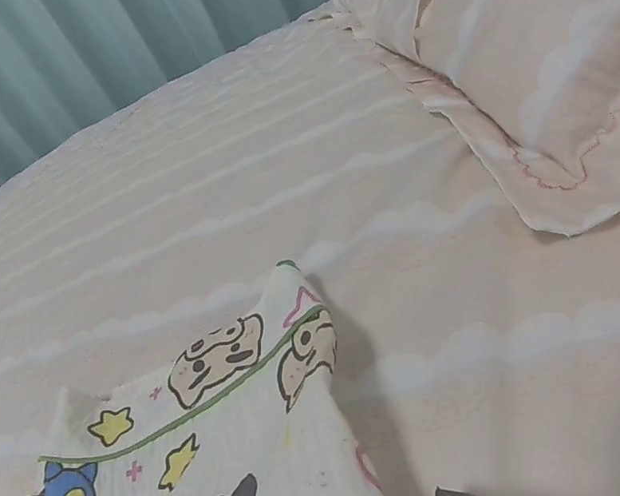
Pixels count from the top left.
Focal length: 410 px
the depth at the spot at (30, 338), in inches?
Roughly 10 in.

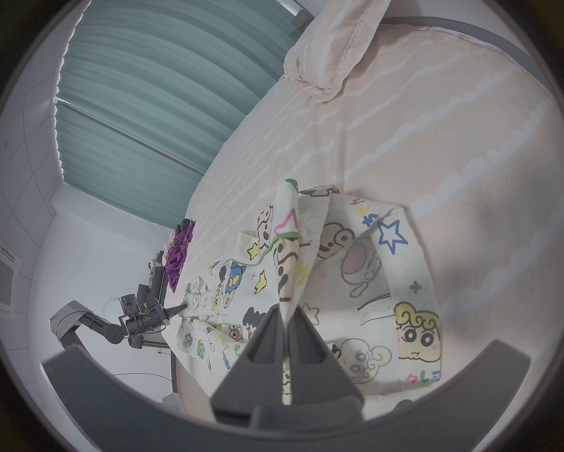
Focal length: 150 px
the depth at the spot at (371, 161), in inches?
Roughly 6 in.

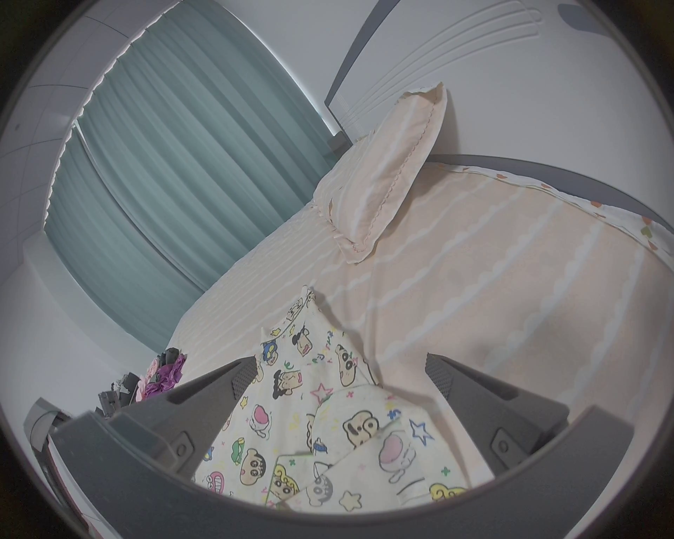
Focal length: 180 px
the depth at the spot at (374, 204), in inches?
Roughly 14 in.

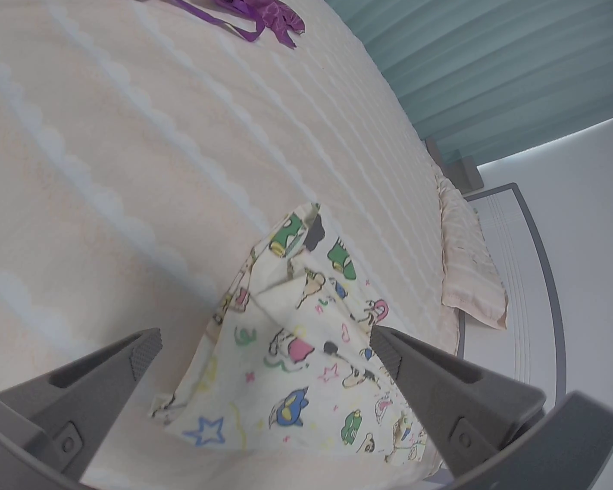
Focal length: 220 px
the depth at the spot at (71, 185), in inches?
Roughly 3 in.

